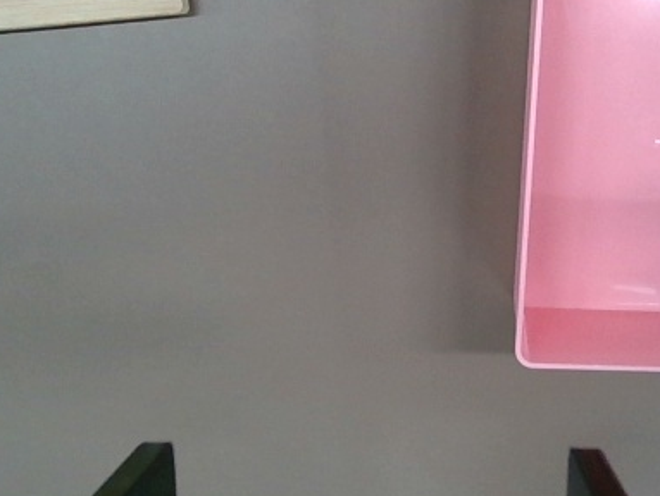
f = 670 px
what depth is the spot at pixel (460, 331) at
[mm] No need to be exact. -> 603
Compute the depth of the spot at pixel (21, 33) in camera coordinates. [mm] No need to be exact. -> 587
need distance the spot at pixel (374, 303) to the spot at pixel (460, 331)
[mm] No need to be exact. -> 82
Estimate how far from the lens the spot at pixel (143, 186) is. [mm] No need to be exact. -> 609
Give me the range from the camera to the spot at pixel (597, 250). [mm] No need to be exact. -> 561
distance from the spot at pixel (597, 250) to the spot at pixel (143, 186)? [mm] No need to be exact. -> 402
